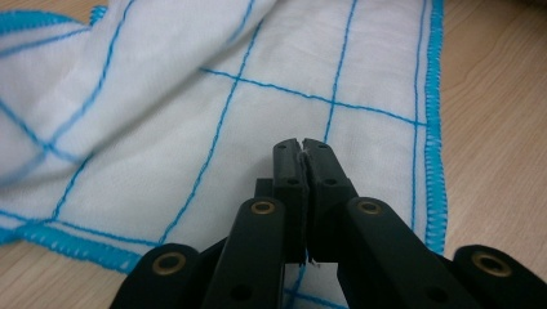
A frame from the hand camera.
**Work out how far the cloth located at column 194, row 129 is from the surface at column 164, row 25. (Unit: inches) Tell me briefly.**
That's roughly 2.4 in.

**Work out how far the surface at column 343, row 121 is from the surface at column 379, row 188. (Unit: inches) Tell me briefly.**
That's roughly 1.7 in.

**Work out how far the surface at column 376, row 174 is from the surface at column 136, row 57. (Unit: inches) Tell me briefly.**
That's roughly 5.7 in.

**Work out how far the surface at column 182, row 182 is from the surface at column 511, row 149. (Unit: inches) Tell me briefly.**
That's roughly 7.4 in.

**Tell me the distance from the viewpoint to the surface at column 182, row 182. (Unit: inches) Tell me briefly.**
About 5.7 in.

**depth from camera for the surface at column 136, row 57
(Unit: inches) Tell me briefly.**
Somewhere near 5.9 in.

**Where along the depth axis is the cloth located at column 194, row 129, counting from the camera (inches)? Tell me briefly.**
Roughly 6.1 in from the viewpoint.

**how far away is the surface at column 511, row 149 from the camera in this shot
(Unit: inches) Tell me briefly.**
That's 6.4 in.

